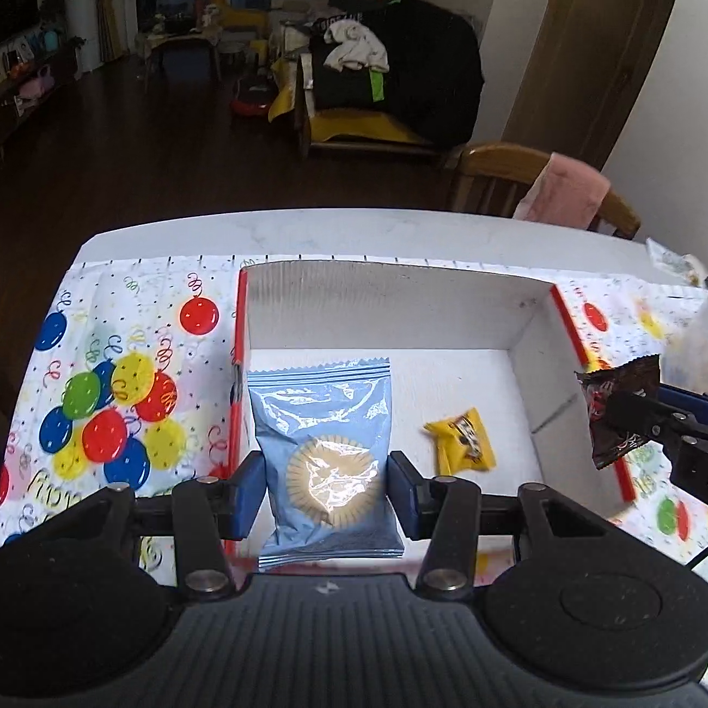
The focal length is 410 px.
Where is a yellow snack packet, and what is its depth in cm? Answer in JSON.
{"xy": [462, 438], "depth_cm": 33.0}
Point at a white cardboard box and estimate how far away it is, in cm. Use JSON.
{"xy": [489, 342], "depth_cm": 40.3}
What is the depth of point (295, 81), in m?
1.571
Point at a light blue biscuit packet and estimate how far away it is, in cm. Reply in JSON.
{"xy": [323, 421], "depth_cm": 15.1}
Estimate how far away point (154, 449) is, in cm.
32.3
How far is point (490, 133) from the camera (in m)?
1.891
